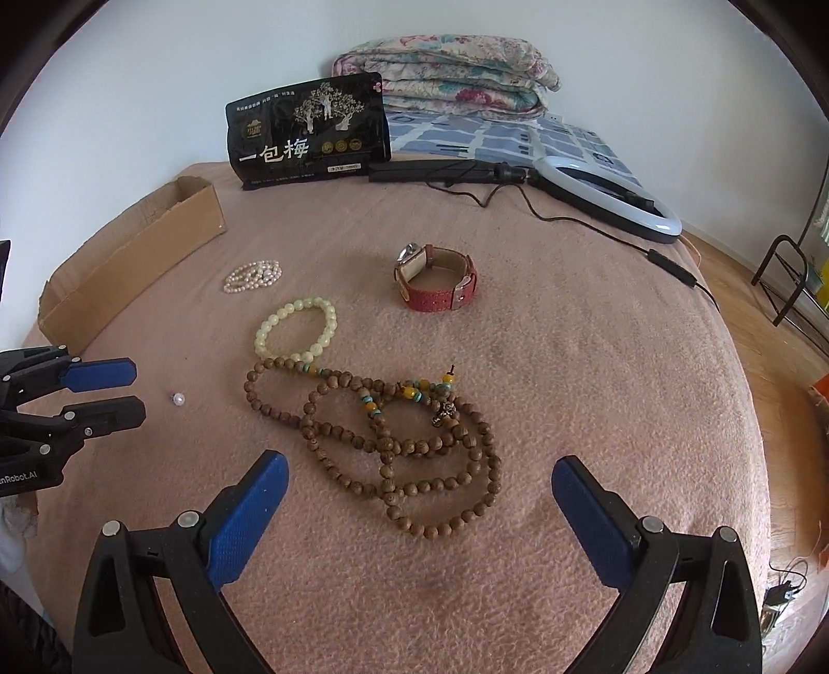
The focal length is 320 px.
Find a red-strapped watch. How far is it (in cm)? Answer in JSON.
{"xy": [413, 258], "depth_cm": 22.3}
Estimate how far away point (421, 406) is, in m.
0.167
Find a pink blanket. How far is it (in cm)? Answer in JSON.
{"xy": [580, 349], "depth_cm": 19.5}
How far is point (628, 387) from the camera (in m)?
0.175
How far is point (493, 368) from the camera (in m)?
0.185
